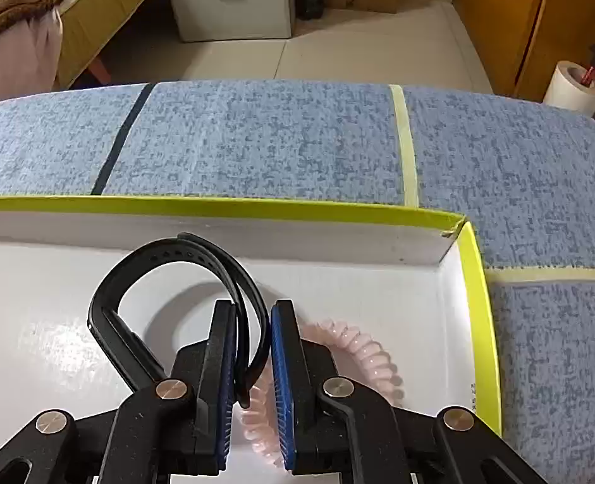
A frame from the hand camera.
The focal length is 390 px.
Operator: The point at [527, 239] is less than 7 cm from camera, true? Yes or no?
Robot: no
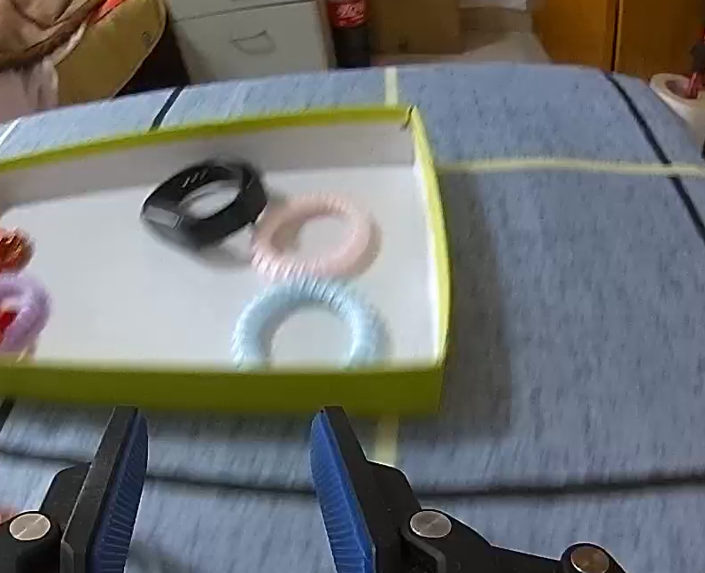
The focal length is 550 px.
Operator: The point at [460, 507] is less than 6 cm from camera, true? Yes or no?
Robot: no
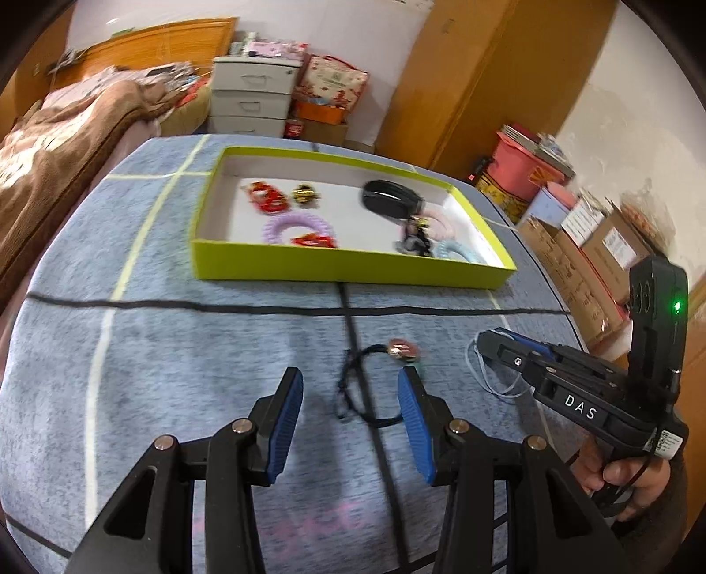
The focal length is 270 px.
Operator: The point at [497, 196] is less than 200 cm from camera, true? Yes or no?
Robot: yes
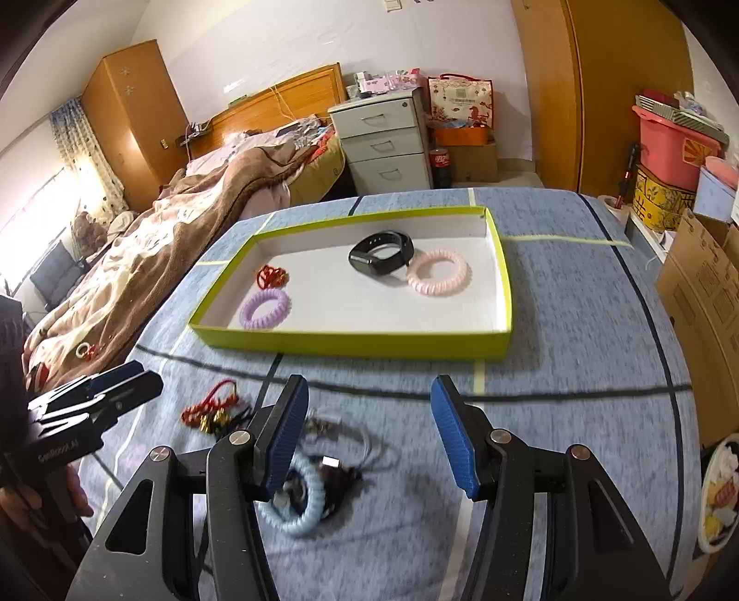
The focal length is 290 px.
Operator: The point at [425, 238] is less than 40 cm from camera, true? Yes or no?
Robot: yes
